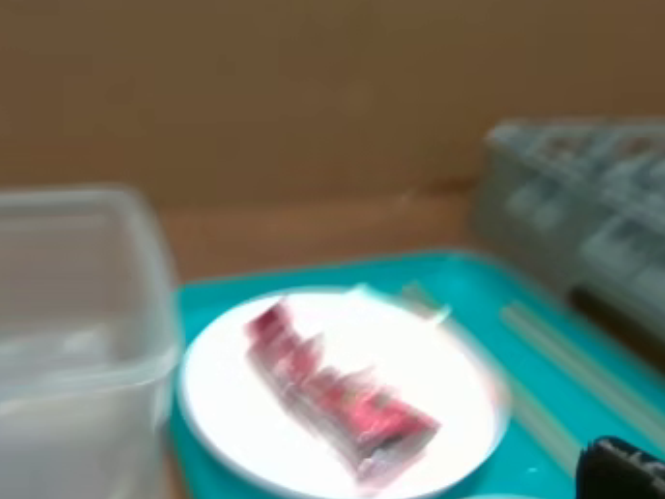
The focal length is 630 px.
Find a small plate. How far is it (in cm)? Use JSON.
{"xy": [397, 343], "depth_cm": 43.4}
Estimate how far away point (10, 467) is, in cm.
23.7
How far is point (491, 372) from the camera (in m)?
0.424
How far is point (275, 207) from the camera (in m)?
0.655
